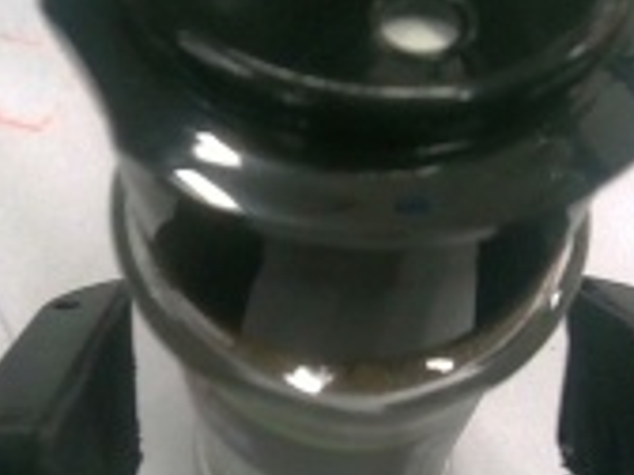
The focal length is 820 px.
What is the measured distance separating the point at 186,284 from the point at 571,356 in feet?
0.18

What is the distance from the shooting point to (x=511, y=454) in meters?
0.14

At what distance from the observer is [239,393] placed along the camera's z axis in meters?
0.06

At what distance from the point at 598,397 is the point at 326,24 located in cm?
5.6

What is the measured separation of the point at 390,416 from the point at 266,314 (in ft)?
0.06

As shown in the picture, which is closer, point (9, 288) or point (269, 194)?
point (269, 194)

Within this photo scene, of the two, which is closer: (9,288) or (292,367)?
(292,367)

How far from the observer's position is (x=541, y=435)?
0.14m

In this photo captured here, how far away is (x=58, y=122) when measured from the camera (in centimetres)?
17.6

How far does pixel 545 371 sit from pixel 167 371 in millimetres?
68

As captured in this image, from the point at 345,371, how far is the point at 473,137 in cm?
2.4

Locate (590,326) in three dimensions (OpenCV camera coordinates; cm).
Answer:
(2.9, 1.0, 8.9)

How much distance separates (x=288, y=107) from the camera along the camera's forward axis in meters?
0.05

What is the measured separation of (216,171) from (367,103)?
10 millimetres

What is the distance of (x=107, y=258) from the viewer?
15.9 cm

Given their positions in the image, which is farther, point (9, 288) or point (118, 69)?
point (9, 288)

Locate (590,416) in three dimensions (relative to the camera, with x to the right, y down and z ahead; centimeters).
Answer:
(3.0, 2.0, 9.0)

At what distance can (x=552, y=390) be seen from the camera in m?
0.15

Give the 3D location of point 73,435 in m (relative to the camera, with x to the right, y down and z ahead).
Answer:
(-0.021, 0.017, 0.069)

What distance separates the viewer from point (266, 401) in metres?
0.07

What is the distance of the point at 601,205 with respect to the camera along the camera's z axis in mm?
168
